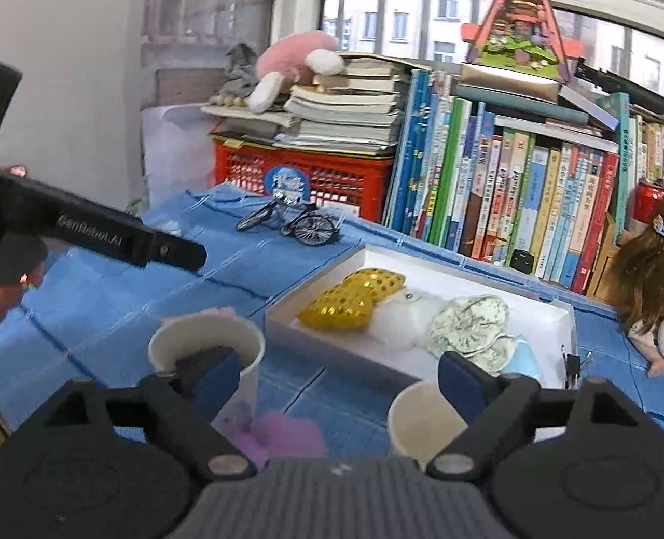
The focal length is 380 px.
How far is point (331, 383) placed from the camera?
1.110ft

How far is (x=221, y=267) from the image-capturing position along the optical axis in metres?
0.514

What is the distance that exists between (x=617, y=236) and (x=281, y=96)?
2.022ft

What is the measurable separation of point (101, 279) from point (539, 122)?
0.676 m

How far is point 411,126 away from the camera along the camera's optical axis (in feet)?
1.890

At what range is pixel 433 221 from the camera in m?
0.637

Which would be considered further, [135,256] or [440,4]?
[440,4]

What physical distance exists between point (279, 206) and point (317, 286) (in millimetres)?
270

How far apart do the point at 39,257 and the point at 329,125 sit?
1.701 ft

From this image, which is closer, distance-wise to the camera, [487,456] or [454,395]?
[487,456]

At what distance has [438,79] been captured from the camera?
52.7 centimetres

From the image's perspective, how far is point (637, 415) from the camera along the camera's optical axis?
2.35 inches

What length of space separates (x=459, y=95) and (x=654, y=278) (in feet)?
1.308

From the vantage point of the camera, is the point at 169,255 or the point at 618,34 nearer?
the point at 169,255

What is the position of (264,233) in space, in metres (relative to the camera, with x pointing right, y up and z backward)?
(-0.114, 0.060, -0.645)

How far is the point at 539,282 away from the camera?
1.818 feet

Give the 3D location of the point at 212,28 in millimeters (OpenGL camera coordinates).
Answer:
(-254, 503, -671)

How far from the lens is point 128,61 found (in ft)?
1.699

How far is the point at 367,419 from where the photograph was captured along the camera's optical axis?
30.3 centimetres

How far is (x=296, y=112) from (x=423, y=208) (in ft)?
0.888

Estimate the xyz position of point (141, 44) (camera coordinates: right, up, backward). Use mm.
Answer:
(-331, 384, -526)

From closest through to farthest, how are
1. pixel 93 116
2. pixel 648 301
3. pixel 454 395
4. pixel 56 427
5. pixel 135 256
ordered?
pixel 56 427, pixel 454 395, pixel 135 256, pixel 648 301, pixel 93 116

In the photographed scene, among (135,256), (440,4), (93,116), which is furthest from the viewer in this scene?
(440,4)
